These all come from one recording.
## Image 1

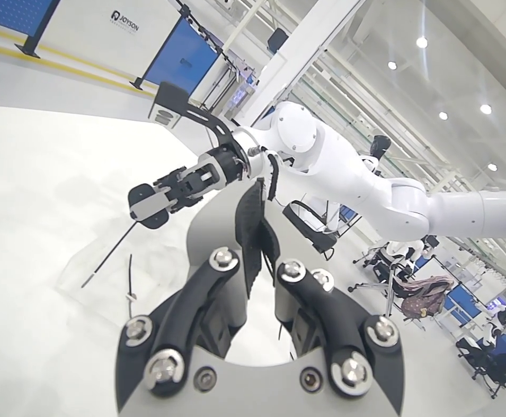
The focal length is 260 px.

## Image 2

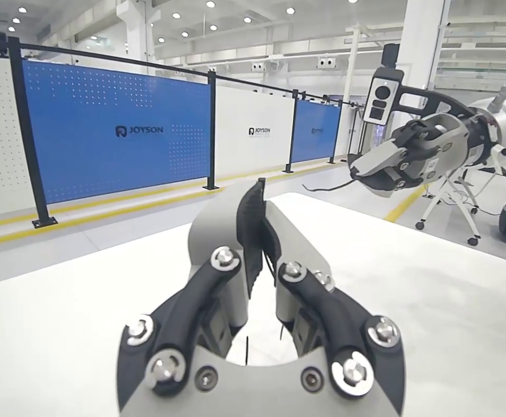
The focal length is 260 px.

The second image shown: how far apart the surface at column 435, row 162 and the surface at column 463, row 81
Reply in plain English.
Around 5.87 m.
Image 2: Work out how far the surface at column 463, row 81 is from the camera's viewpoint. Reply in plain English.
The surface at column 463, row 81 sits about 4.28 m away.
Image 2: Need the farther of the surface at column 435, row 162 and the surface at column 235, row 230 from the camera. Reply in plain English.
My answer is the surface at column 435, row 162.
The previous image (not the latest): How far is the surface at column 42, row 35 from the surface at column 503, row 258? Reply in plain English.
It's about 6.80 m.
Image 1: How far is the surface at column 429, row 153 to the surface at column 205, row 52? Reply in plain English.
~4.55 m
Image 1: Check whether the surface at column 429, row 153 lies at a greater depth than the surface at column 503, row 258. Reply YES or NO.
YES.
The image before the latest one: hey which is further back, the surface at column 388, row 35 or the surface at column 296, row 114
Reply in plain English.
The surface at column 388, row 35 is farther.
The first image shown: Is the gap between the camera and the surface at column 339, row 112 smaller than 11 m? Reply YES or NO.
YES.
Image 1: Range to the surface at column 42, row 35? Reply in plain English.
About 1.86 m from the camera.
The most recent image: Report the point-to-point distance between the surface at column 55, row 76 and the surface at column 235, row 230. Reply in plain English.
I get 2.05 m.
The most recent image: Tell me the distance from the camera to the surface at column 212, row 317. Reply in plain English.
I'd say 0.08 m.
